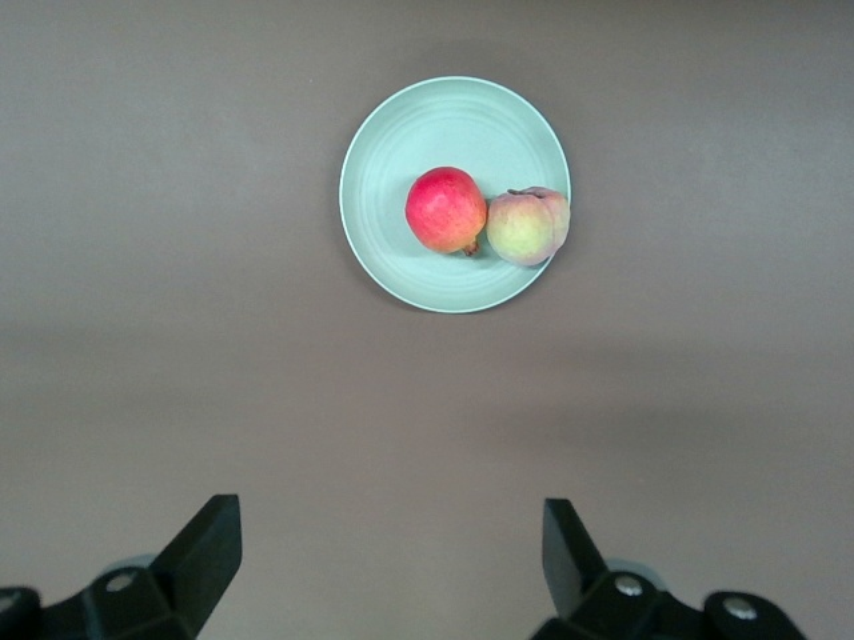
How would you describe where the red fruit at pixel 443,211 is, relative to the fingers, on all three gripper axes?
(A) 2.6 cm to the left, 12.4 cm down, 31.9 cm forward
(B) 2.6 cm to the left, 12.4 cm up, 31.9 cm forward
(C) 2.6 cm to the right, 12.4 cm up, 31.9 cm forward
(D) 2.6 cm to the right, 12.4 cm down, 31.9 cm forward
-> C
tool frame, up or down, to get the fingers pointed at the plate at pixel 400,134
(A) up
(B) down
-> A
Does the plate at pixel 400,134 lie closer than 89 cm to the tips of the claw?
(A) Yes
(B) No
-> A
